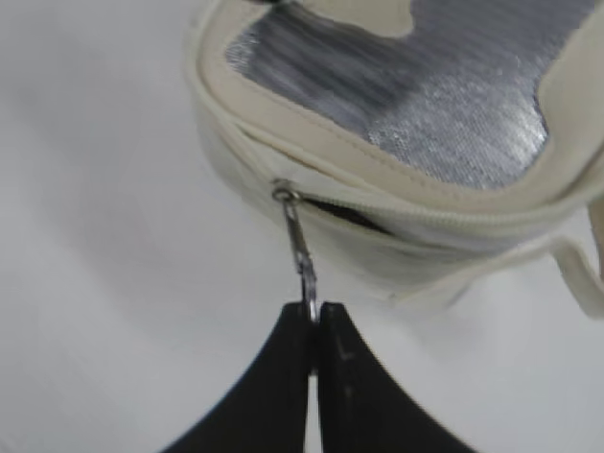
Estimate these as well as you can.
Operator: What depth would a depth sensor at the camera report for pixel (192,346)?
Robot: 270 millimetres
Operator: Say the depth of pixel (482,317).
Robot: 262 millimetres
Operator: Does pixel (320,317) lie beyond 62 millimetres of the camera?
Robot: Yes
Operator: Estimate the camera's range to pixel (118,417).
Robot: 264 millimetres
